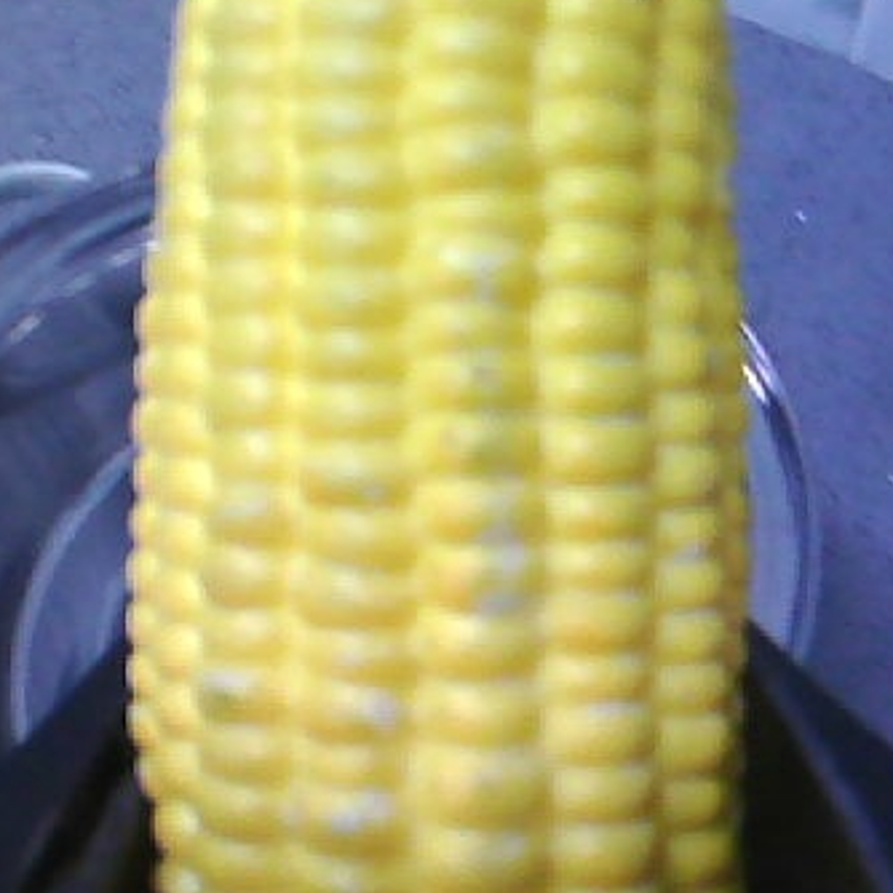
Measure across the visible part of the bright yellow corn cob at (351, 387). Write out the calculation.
True span: about 4.1 cm
Edges: (140, 387), (739, 387)
Apparent span = 739 - 140 = 599 px
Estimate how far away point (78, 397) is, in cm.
38.2
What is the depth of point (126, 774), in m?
0.091
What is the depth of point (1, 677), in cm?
35.9
